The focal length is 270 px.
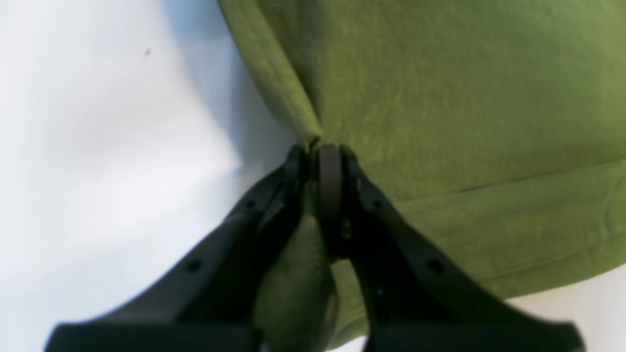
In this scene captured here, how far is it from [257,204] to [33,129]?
114 mm

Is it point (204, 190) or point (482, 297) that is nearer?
point (482, 297)

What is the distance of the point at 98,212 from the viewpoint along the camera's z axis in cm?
12.3

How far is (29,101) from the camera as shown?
0.372 ft

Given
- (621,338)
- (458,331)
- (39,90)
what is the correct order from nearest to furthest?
(458,331) → (39,90) → (621,338)

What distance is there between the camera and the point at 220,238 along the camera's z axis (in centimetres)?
6.9

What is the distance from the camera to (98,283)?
0.407ft

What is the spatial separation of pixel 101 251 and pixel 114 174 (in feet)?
0.12

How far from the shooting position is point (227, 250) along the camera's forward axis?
65 mm

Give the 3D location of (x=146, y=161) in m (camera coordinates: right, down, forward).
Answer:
(-0.082, -0.008, 0.126)

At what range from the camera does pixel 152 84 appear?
0.12 meters

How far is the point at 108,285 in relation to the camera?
0.409 ft

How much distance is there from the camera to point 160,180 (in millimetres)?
127

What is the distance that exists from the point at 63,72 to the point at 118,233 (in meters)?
0.08

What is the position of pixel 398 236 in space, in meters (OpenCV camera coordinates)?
(0.021, 0.015, 0.070)

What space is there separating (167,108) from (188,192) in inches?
1.61

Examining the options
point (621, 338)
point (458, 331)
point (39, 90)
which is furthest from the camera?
point (621, 338)

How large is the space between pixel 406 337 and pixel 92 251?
0.475 feet

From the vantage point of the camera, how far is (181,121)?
12.7 centimetres

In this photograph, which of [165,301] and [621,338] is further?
[621,338]

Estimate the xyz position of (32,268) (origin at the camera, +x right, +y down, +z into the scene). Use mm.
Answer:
(-130, 41, 118)

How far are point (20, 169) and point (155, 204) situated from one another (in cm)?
5.7
